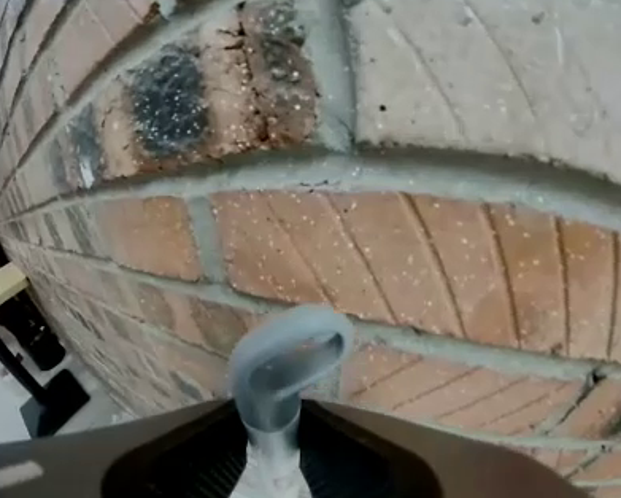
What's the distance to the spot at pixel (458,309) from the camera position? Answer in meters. About 0.075 meters.
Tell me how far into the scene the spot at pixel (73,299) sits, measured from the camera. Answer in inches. About 10.7 inches.
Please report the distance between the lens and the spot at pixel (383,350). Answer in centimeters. About 9.3 centimeters.
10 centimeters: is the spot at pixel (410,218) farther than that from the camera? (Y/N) N.
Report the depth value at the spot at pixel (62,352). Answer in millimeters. About 955 millimeters.
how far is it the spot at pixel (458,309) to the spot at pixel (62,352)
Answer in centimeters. About 192.4 centimeters.
